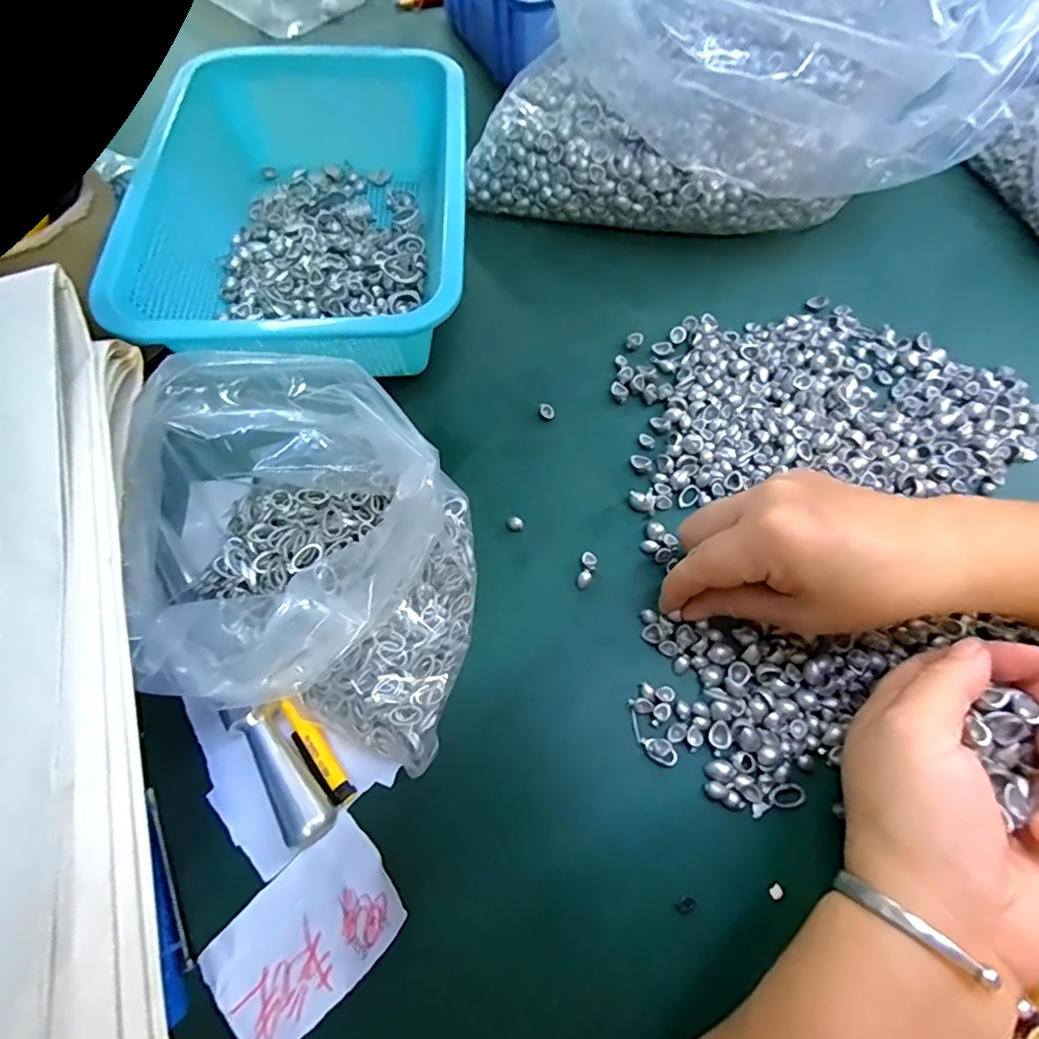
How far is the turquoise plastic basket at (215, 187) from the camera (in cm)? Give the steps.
Edge pixels: (89, 284), (464, 284)
True size ~ 25.1 cm
Apparent size = 464 - 89 = 375 px
Focal length ~ 550 px
Distance = focal length * true size / apparent size = 550 * 25.1 / 375 = 36.8 cm
